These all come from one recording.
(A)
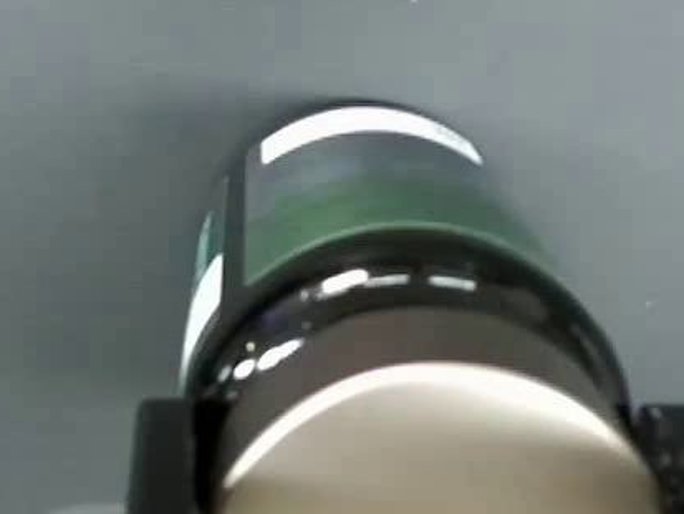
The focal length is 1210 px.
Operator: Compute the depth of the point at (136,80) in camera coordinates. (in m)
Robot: 0.236 metres
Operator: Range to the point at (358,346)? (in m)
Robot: 0.146 metres
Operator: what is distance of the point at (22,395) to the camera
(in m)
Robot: 0.257 metres
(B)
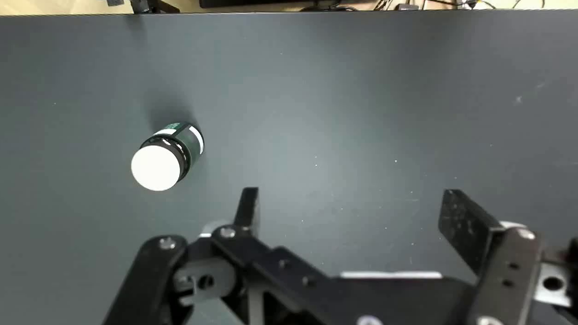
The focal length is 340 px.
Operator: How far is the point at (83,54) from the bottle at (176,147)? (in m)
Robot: 0.200 metres
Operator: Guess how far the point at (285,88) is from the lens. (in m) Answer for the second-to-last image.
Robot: 0.239 metres
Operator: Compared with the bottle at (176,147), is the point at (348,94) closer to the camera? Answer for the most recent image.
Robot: no
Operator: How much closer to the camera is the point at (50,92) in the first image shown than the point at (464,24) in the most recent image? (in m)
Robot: 0.220 metres
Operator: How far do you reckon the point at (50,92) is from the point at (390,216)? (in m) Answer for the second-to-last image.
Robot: 0.092 metres
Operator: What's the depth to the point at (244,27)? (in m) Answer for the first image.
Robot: 0.234 metres
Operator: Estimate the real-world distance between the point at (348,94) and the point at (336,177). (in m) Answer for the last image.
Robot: 0.126 metres
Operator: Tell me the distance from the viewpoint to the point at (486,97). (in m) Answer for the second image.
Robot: 0.487 metres
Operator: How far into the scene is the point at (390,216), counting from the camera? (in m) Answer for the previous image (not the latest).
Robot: 0.175 metres
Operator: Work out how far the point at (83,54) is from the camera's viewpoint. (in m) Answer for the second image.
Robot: 0.453 metres
